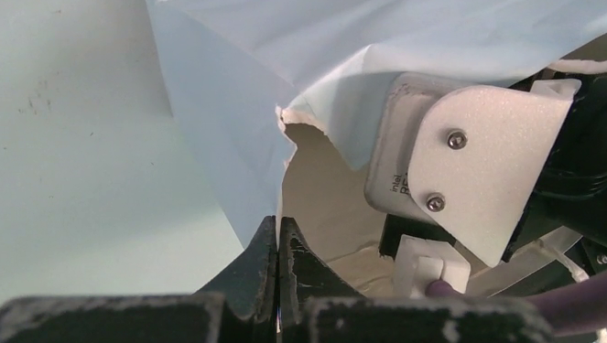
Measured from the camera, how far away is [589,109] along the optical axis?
14.2 cm

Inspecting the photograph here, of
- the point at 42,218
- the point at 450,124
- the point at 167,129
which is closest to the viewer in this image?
the point at 450,124

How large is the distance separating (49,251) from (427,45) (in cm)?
30.8

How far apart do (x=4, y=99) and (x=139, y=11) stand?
0.140m

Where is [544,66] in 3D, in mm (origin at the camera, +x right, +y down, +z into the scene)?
(80, -35, 135)

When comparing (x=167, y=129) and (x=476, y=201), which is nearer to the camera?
(x=476, y=201)

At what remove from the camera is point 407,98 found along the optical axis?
0.376ft

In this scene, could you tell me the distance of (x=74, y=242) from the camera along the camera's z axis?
0.995ft

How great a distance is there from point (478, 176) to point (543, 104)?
0.079 feet

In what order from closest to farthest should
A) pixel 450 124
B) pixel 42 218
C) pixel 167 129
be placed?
1. pixel 450 124
2. pixel 42 218
3. pixel 167 129

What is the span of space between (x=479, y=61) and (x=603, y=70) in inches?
1.80

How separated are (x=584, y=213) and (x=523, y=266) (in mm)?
306

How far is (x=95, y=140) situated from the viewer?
32.5 cm

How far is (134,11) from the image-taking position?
36.1 cm

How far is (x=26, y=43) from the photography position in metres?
0.326

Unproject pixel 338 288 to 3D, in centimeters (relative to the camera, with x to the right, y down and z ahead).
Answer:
(0.7, 2.4, 8.2)

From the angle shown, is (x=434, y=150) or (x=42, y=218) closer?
(x=434, y=150)

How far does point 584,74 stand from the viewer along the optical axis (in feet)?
0.453

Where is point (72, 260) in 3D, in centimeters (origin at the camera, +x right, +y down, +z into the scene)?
(-18.3, 7.0, 30.0)

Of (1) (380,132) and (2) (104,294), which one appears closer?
(1) (380,132)

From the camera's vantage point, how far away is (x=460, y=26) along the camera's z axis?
0.478 feet

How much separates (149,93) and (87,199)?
0.107 meters

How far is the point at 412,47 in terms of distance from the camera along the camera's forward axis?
13.6 cm
